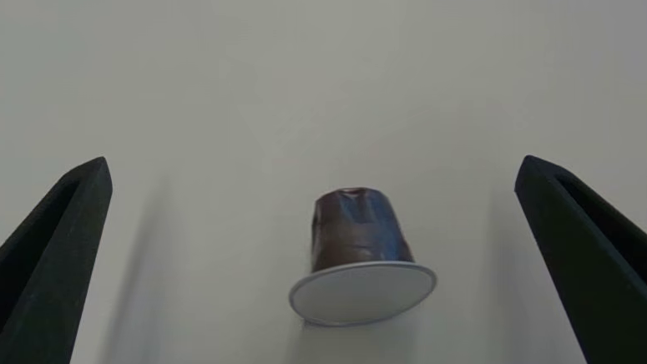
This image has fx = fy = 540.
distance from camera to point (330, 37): 18.8 cm.
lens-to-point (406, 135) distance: 17.5 cm.
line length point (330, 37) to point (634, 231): 12.0 cm.
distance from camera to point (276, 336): 15.5 cm.
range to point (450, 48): 18.6 cm.
